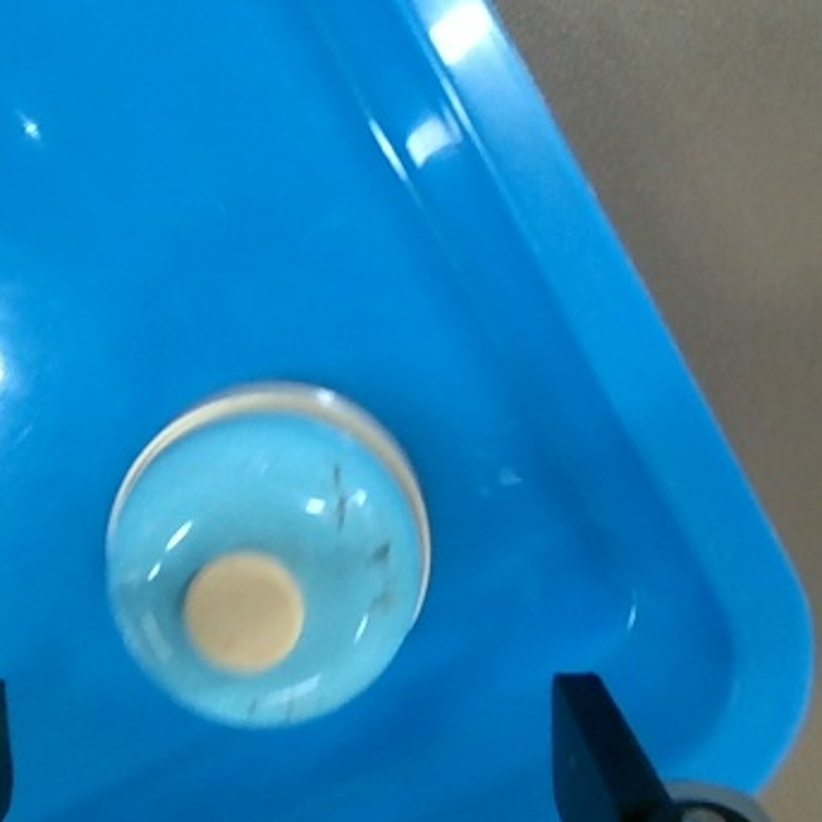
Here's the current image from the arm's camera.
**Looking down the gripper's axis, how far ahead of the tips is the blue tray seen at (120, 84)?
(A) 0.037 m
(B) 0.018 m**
A

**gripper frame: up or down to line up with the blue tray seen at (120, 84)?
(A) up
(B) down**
A

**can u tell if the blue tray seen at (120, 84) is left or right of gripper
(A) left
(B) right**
A

